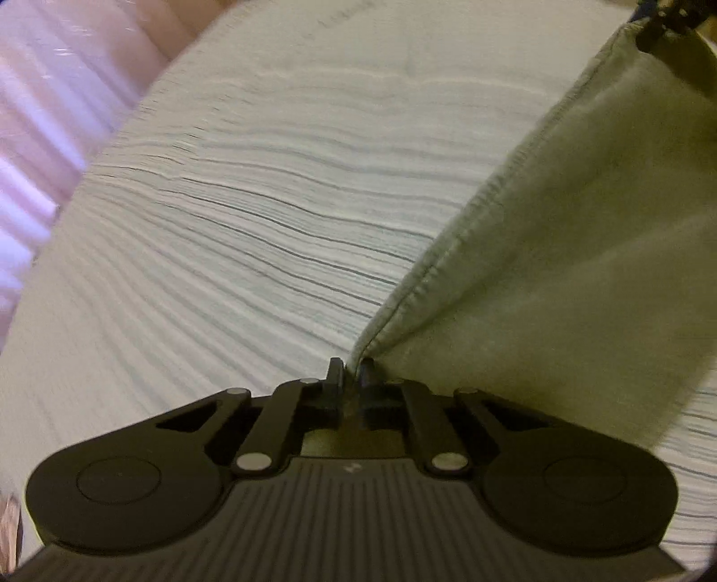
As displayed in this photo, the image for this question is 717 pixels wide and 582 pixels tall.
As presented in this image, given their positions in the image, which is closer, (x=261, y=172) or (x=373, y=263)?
(x=373, y=263)

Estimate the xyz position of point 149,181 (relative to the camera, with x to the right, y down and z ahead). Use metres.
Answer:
(-0.268, -0.147, 0.366)

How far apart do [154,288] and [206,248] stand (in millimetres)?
68

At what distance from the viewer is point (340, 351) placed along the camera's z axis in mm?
185

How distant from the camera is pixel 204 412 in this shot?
8.5 cm

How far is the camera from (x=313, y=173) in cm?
25.4

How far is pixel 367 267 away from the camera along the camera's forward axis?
20.2cm

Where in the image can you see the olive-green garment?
(582,250)

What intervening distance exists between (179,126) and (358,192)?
342 millimetres

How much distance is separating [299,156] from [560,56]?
0.922 feet

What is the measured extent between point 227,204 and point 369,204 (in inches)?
5.41

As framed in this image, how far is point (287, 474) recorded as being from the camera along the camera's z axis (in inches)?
2.38

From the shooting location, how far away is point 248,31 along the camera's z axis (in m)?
0.455

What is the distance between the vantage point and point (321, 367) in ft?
0.609

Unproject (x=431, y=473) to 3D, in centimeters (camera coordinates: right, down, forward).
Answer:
(1.6, 3.7, 6.1)

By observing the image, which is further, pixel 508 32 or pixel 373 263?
pixel 508 32

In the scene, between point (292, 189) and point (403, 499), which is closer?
point (403, 499)

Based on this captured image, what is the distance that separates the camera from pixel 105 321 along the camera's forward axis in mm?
290
